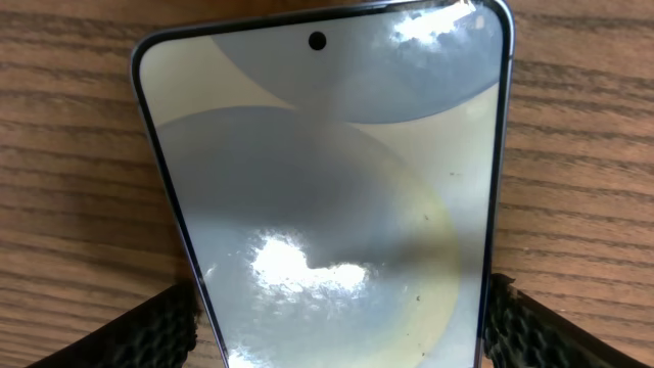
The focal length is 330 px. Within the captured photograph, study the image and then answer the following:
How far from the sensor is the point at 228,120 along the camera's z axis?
2.67 inches

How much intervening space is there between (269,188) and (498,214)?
6.2 cm

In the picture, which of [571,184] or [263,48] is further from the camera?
[571,184]

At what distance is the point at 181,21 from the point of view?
0.07 meters

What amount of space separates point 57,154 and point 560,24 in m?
0.12

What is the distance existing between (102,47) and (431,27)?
67 mm

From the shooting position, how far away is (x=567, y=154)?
83 mm

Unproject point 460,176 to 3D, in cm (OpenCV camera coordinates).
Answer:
(2.8, -0.2, 7.1)

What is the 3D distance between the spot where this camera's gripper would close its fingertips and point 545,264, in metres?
0.07

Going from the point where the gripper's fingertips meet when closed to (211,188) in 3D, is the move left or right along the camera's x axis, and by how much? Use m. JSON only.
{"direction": "left", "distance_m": 0.025}

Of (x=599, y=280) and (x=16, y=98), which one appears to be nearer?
(x=16, y=98)

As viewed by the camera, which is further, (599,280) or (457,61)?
(599,280)

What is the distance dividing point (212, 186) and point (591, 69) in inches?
3.56

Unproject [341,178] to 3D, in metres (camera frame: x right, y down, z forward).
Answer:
(0.003, -0.001, 0.071)

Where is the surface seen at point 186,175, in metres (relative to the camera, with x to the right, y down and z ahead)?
(-0.031, -0.002, 0.073)

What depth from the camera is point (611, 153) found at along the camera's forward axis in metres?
0.08

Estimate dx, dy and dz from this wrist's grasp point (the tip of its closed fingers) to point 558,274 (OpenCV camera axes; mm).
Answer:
(70, -7, 3)

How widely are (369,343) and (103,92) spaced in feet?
0.29

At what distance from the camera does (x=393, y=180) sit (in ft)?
0.23

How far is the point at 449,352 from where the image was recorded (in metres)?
0.09

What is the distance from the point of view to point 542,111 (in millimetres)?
79

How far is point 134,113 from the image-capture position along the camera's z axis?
0.07 m

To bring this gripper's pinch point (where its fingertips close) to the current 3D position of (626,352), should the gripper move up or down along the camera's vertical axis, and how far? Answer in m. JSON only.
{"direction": "down", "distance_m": 0.023}

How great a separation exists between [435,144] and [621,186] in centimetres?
6.0

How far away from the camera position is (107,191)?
0.269ft
